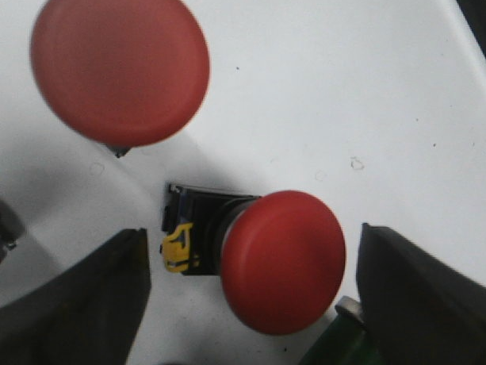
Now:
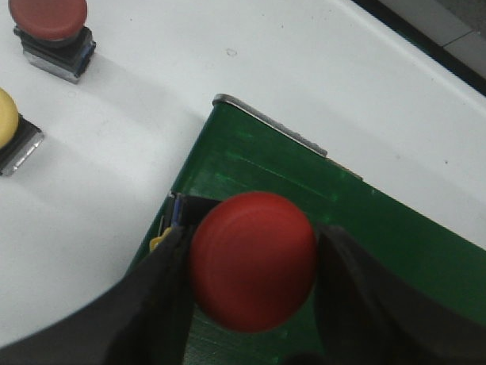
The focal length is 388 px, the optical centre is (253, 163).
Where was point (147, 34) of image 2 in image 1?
[253, 101]
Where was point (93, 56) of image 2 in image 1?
hidden
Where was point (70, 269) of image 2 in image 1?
out of view
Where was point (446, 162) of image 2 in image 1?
out of view
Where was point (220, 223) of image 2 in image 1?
moved
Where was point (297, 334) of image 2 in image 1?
out of view
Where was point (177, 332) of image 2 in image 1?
on the gripper
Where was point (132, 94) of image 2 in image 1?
hidden
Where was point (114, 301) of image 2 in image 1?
on the gripper
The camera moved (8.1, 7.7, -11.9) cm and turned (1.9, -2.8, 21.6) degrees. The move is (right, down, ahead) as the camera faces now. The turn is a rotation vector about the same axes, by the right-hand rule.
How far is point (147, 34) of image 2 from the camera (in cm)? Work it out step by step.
In image 1: (253, 101)
Lens distortion: small
With the camera's turn undone = (253, 101) rotated by (-1.9, 2.8, -21.6) degrees = (251, 115)
Disparity in x = 251 - 147 = 104 px
Pixels from centre = 251 - 253 = -2 px
Depth = (focal length * move right - pixels from centre * move ahead) / disparity = (388 * 8.1 - (-2) * (-11.9)) / 104 = (3142.8 - 23.8) / 104 = 3119 / 104 = 30.0 cm
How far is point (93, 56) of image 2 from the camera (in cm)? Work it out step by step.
In image 1: hidden, so can't triangulate
Estimated depth ~ 28.5 cm
